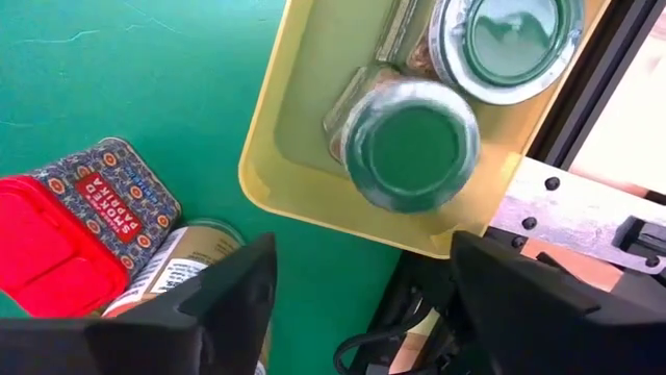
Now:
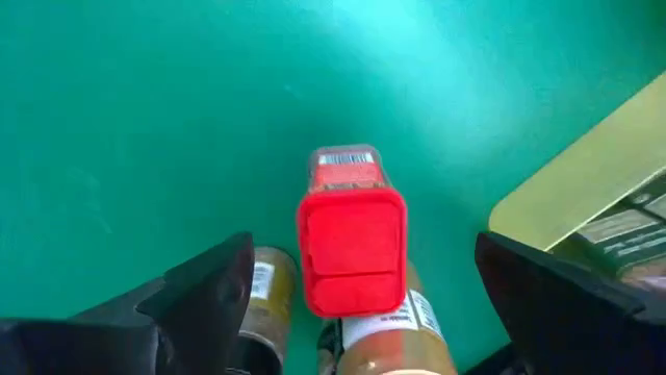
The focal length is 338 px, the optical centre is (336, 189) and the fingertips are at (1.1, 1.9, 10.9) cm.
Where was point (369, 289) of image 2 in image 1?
[64, 282]
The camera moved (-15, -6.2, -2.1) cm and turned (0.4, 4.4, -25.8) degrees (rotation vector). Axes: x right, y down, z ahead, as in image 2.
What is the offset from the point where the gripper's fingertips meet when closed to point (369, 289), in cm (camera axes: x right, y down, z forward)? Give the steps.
In image 1: (64, 282)
Lens distortion: small
Corrected for the turn = (64, 282) rotated by (-0.4, -4.4, 25.8) degrees = (3, 148)
Shift in x = 3 − 369 = -366 px
Pixels from centre = 3 − 336 = -333 px
Depth = (focal length × move right − pixels from centre × move ahead) ÷ shift = (338 × (-15) − (-333) × (-2.1)) ÷ (-366) = (-5070 − 699.3) ÷ (-366) = -5769.3 ÷ (-366) = 15.8 cm
Right of the camera = (x − centre x) × depth ÷ focal length = (369 − 336) × 15.8 ÷ 338 = 1.5 cm
Down from the camera = (y − centre y) × depth ÷ focal length = (289 − 189) × 15.8 ÷ 338 = 4.7 cm
From the fingertips = (right, down, depth) − fingertips = (1.5, 4.7, 15.8) − (1.1, 1.9, 10.9) = (0.4, 2.8, 4.9) cm
Between the fingers? no
